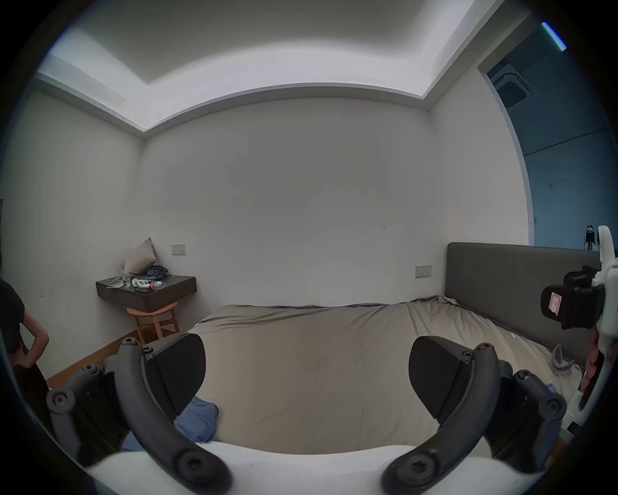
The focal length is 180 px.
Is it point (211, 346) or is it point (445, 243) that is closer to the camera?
point (211, 346)

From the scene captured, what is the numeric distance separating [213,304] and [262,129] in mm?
1596

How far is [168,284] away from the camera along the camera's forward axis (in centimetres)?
113.1

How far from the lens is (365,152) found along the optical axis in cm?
132.8

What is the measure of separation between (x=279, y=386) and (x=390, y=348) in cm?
55.9

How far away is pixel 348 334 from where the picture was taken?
0.965m

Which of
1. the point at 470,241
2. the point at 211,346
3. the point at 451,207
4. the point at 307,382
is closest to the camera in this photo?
the point at 307,382

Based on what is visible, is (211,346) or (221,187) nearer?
(211,346)

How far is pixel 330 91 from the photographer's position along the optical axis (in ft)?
3.980

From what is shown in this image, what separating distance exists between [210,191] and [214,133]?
57.9 centimetres

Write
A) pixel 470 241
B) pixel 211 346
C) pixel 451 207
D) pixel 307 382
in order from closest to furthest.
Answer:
pixel 307 382
pixel 211 346
pixel 470 241
pixel 451 207

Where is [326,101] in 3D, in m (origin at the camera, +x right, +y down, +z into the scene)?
(0.160, -1.328, 1.302)

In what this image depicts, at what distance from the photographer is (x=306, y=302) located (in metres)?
1.418

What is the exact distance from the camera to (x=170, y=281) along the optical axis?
121.4cm

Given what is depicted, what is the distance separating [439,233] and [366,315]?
0.966 metres

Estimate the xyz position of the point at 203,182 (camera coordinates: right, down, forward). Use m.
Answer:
(-0.935, -0.578, 1.381)

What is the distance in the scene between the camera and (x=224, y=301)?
56.72 inches

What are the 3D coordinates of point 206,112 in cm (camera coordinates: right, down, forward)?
(-100.7, -133.1, 129.2)

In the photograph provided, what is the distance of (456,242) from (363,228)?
0.839 meters

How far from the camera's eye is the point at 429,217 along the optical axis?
1.343 m

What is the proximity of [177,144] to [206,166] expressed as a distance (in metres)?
0.540

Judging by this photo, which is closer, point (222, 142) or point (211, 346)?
point (211, 346)

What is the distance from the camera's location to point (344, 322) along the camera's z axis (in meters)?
1.123
